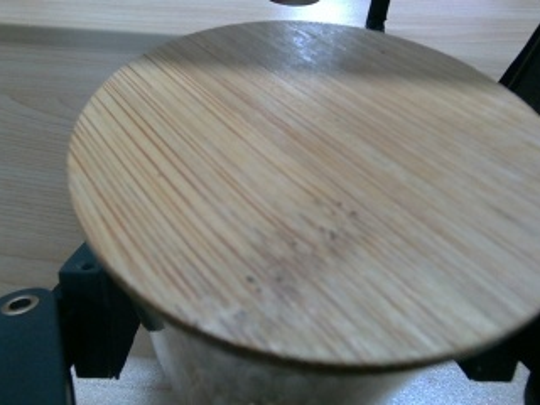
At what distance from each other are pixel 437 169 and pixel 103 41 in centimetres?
37.4

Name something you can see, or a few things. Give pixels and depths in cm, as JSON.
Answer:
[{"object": "round bamboo lid", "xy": [324, 184], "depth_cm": 6.6}]

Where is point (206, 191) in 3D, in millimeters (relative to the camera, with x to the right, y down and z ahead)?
(-11, -2, 63)

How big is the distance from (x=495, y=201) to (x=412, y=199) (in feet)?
0.047

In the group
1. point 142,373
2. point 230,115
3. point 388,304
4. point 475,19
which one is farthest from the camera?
point 475,19

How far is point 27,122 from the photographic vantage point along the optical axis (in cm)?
25.4

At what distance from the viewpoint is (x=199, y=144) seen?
0.230 feet

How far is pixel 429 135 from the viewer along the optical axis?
0.075 meters

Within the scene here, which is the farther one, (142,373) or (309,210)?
(142,373)

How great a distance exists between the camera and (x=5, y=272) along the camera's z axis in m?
0.174

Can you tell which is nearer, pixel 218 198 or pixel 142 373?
pixel 218 198

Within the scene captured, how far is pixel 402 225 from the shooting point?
0.062m

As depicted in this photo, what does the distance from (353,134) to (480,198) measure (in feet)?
0.082

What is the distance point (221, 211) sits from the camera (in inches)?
2.38

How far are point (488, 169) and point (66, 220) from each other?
203 millimetres

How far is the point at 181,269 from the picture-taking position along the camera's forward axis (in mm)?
54

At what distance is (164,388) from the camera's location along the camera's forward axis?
14.8cm

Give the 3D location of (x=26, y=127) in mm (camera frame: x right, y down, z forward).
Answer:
(-175, -54, 250)
